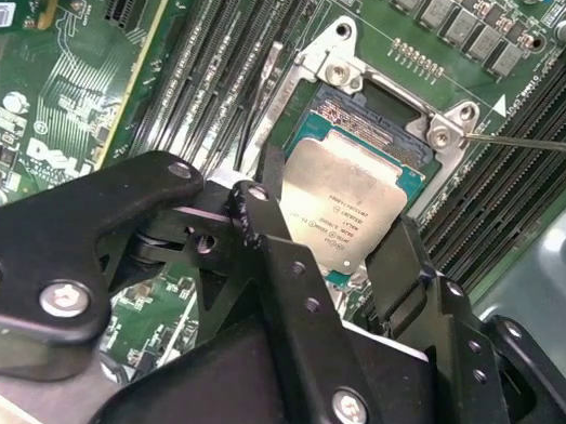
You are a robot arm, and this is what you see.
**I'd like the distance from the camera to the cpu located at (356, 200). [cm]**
14.1 cm

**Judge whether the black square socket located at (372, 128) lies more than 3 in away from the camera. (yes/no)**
yes

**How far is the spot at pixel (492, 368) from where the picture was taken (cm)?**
8.6 cm

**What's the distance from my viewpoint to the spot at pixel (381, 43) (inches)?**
6.0 in

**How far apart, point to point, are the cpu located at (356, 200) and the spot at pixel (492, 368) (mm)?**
69 mm

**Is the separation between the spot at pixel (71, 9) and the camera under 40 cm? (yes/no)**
yes

